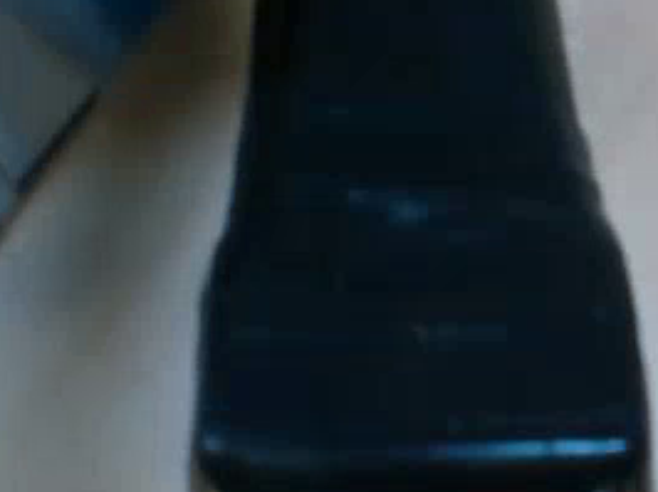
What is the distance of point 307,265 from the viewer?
9.5 centimetres

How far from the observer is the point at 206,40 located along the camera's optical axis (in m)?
0.281

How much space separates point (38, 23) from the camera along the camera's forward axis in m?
0.236

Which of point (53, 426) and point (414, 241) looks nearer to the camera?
point (414, 241)

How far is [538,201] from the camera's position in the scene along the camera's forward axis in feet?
0.324

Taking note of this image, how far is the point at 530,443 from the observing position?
0.088 m

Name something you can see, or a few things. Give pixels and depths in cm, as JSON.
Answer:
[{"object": "handle", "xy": [411, 154], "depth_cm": 10.2}]

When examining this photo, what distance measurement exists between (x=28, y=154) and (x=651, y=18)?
122mm

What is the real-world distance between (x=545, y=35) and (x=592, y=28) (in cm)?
18.3

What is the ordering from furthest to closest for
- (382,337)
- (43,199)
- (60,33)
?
(43,199) > (60,33) > (382,337)

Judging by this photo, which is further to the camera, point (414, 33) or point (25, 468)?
point (25, 468)

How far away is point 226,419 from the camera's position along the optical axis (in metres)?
0.086

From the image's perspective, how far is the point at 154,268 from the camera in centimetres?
26.4

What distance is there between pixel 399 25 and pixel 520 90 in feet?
0.037

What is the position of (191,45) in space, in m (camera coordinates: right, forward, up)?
(-0.025, 0.281, 0.037)

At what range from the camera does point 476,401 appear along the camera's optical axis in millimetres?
89

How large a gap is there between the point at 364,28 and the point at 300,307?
0.027 meters

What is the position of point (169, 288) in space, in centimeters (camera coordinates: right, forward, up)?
(-2.8, 26.2, -0.7)
